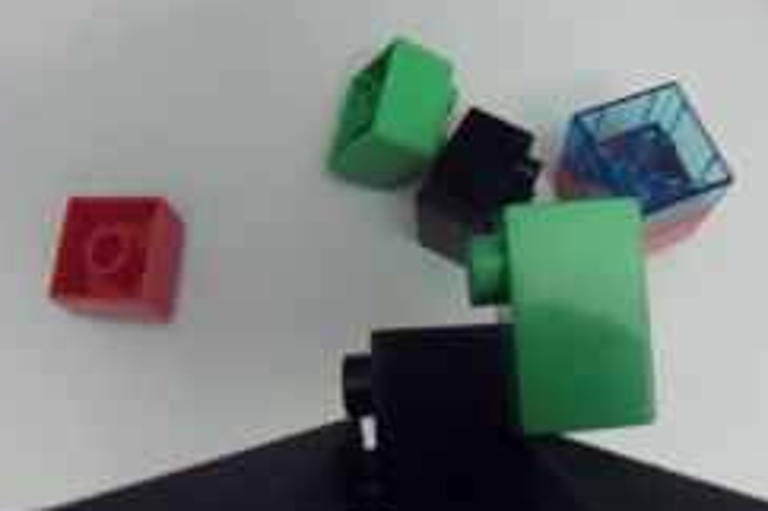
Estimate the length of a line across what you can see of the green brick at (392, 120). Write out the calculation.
Real size ≈ 4.0 cm
Endpoints: (372, 184), (417, 48)
Size in pixels = sqrt((417 - 372)^2 + (184 - 48)^2) = 143 px
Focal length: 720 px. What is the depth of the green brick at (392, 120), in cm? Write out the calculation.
Depth = focal length * real size / size in pixels = 720 * 4.0 / 143 = 20.1 cm
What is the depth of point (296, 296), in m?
0.204
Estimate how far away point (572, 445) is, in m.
0.091
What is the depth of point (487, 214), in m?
0.179
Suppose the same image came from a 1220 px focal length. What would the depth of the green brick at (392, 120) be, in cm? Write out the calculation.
Depth = focal length * real size / size in pixels = 1220 * 4.0 / 143 = 34.1 cm
